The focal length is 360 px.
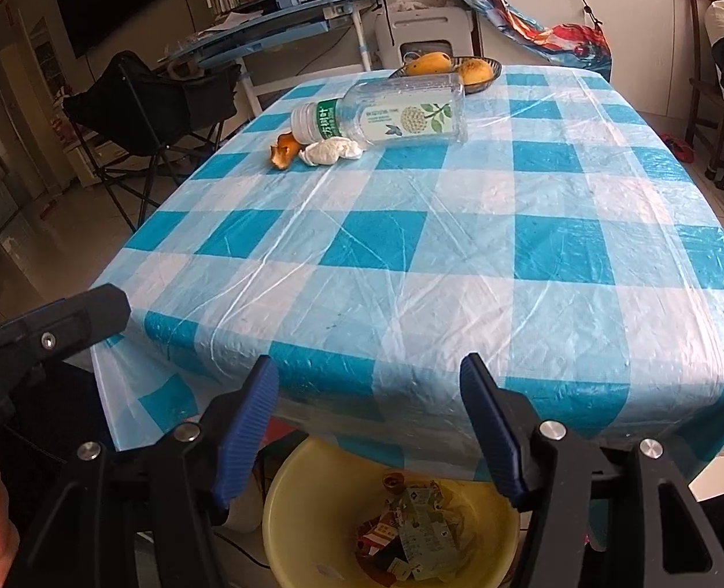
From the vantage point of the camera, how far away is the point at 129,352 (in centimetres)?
26.5

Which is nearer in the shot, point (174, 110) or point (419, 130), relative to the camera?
point (419, 130)

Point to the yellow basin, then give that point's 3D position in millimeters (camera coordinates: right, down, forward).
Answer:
(312,574), at (-49, 274, 263)

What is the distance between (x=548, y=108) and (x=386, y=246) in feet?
0.847

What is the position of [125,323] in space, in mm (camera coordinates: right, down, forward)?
(-87, 12, 111)

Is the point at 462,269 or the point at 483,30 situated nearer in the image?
the point at 462,269

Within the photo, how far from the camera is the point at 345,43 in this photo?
4.148 feet

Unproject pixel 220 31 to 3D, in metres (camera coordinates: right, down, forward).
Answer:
(-0.528, -0.945, 0.958)

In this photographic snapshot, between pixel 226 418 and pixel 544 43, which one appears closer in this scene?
pixel 226 418

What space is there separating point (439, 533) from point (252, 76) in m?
1.876

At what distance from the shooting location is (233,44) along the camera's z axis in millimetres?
1042

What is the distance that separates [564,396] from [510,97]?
34.9 cm

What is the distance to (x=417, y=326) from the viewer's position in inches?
6.28

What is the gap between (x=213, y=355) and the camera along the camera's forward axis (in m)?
0.186

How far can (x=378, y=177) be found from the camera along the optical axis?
263 millimetres

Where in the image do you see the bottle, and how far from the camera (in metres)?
(398, 117), 0.263 metres

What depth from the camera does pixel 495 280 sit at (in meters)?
0.167

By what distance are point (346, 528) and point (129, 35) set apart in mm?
2544

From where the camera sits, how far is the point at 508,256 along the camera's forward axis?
0.579 ft
